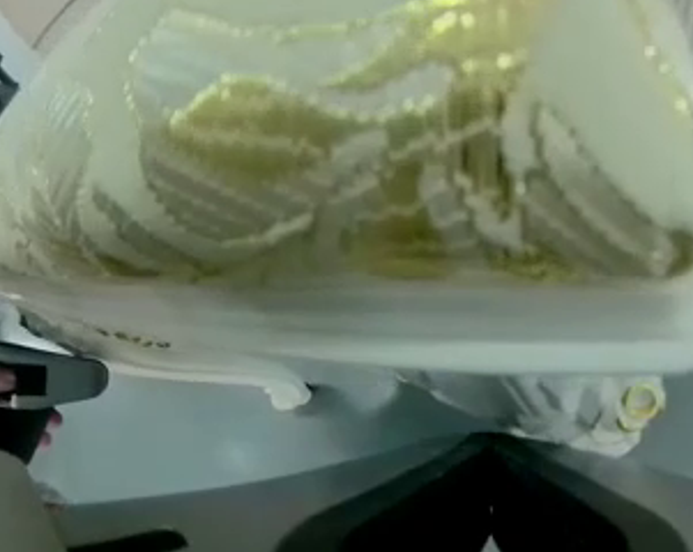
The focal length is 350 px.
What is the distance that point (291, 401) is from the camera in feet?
1.486

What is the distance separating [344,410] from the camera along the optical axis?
443 millimetres

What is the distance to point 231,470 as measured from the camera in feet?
1.641

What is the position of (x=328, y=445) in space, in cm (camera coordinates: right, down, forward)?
(-3.3, 21.1, 43.6)

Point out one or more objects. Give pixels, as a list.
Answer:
- cushion (371,125)

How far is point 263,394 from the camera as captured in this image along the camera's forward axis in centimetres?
52.1

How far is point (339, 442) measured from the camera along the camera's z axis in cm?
42.9

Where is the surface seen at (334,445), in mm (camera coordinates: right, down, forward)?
(-24, 210, 431)

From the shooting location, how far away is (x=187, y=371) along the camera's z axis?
1.146ft

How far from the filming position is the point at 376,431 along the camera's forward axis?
41.0 cm

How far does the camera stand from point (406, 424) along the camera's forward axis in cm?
39.4
